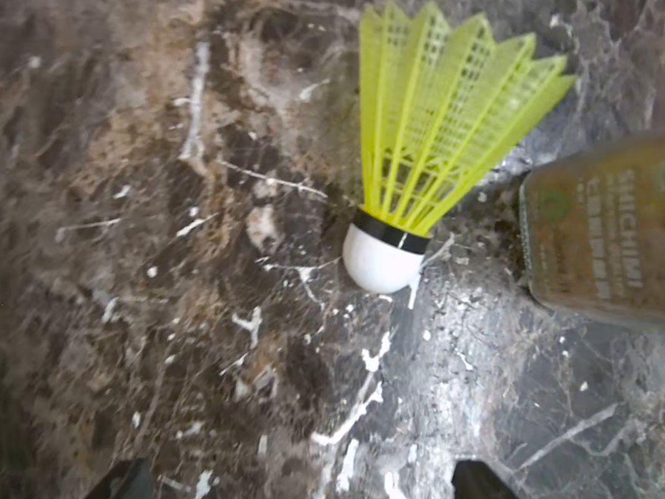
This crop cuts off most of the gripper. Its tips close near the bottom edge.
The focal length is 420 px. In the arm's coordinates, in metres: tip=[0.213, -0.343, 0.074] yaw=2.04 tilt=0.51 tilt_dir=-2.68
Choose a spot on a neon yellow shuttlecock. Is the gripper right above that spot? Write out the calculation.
Neon yellow shuttlecock: pixel (457, 93)
Spot straight below the gripper: (299, 391)
Gap right in the image ≈ 0.042 m
Gap up in the image ≈ 0.087 m
Image right, in the arm's axes = (cos(yaw), sin(yaw)) = (cos(2.04), sin(2.04)) = (-0.452, 0.892)
Image up, in the arm's axes = (-sin(yaw), cos(yaw)) = (-0.892, -0.452)
Move = gap right × image right + gap up × image up = 0.042 × (-0.452, 0.892) + 0.087 × (-0.892, -0.452) = (-0.097, -0.002) m
Goal = tip + move = (0.213, -0.343) + (-0.097, -0.002) = (0.116, -0.345) m
Length of the move = √((-0.097)² + (-0.002)²) = 0.097 m
Lined up (within 0.02 m)? 0.097 ≥ 0.02, so no
